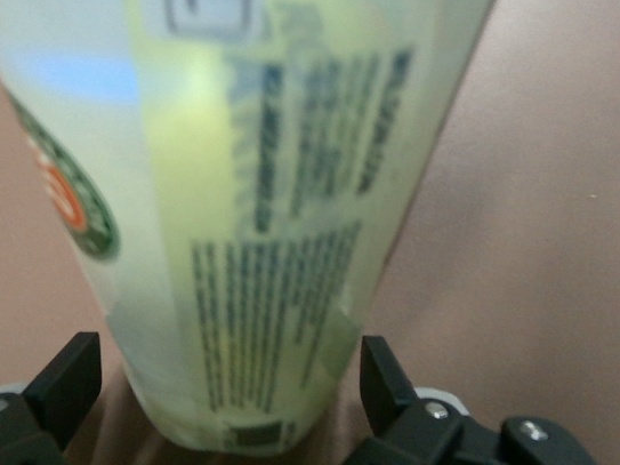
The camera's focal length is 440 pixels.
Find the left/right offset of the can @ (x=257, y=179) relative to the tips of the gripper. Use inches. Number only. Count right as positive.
0.4

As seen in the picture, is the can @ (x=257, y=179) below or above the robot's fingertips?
above

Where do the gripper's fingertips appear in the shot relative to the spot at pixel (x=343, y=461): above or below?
above

